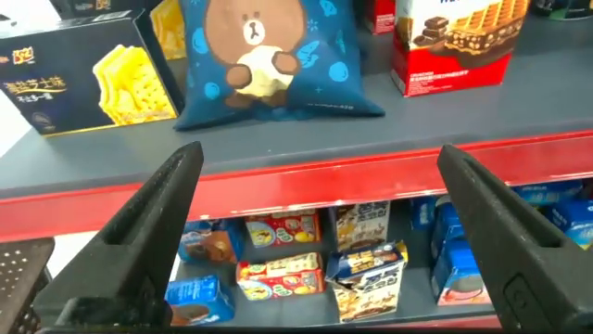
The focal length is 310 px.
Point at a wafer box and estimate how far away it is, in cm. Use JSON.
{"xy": [456, 35], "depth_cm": 26.9}
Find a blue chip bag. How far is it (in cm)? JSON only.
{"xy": [274, 51], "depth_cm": 24.4}
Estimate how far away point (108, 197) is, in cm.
26.7
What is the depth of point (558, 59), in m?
0.33
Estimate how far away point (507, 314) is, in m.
0.09
